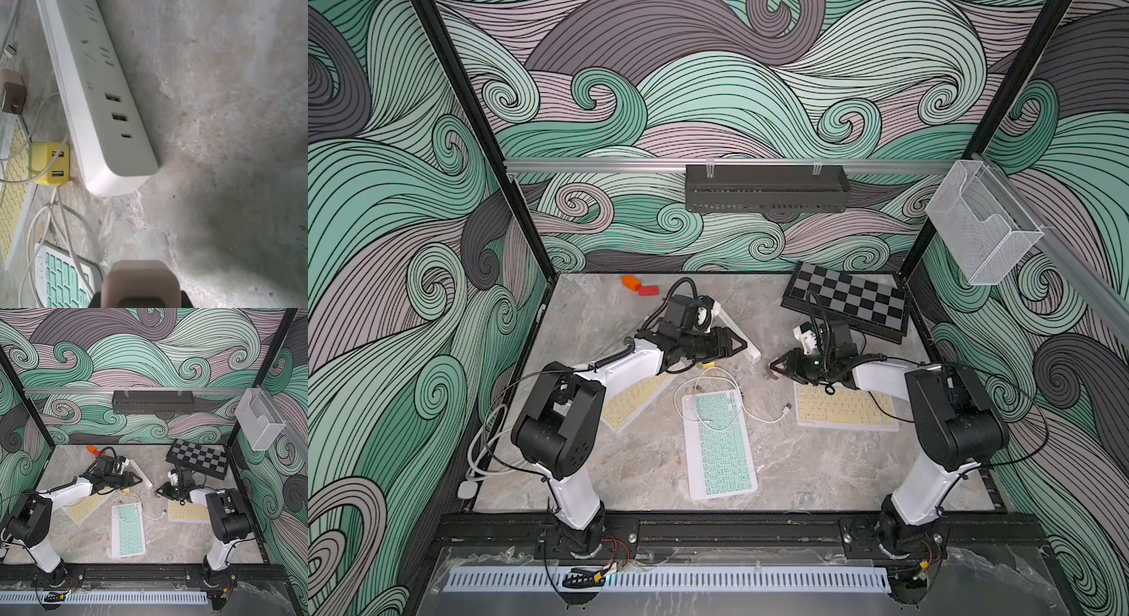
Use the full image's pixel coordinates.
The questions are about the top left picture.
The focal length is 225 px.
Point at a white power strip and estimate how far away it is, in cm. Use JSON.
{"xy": [97, 92], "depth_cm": 13.5}
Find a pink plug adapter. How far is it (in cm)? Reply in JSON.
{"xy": [139, 283], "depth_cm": 7.3}
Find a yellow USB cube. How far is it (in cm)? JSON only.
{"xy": [49, 163], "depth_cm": 21.4}
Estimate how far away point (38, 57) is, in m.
0.28
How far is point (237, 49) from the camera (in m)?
0.11
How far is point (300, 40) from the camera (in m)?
0.09
